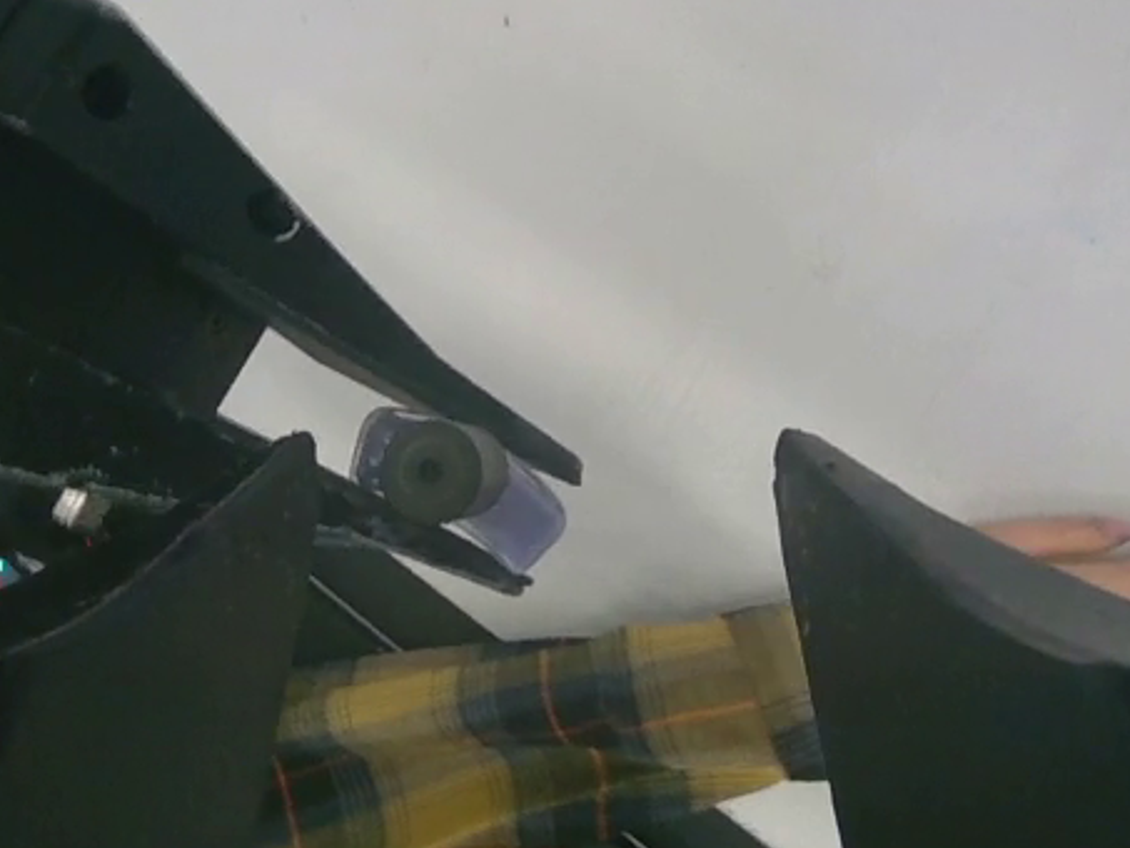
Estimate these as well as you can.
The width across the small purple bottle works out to 18mm.
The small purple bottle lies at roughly 165mm from the camera.
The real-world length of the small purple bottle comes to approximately 40mm.
